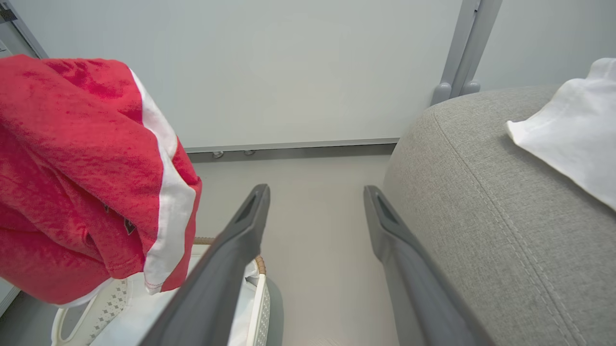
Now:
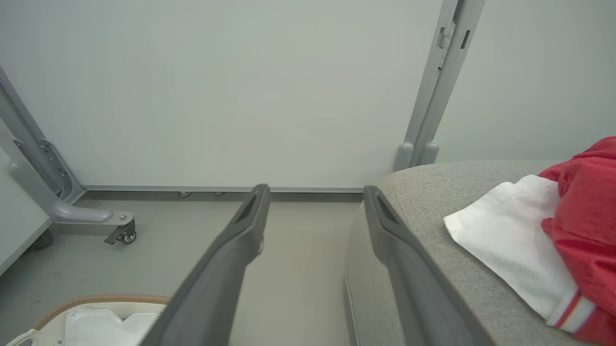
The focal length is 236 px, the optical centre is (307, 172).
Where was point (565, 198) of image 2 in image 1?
out of view
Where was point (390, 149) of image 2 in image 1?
[425, 92]
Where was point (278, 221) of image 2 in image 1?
[309, 175]
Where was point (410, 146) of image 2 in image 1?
[447, 86]
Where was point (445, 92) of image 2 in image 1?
[489, 18]
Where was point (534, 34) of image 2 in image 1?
out of view
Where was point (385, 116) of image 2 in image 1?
[419, 52]
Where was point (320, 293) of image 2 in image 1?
[355, 239]
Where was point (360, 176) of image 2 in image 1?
[392, 124]
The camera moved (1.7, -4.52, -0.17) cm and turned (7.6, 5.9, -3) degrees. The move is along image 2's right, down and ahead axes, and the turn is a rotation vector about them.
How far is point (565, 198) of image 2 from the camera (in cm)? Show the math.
Same point in image 1: out of view, so can't triangulate
Depth ≈ 16.6 cm
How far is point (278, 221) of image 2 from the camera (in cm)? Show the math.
Same point in image 1: (309, 175)
Lens distortion: small
With the camera's turn undone = (309, 175) rotated by (-7.6, -5.9, 3) degrees = (284, 206)
Parallax in y = 206 - 221 = -15 px
Pixels from centre = 206 - 172 = 34 px
Depth = (focal length × move down - pixels from centre × move ahead) / parallax = (236 × (-4.52) - 34 × (-0.17)) / (-15) = (-1066.72 - (-5.78)) / (-15) = -1060.94 / (-15) = 70.7 cm
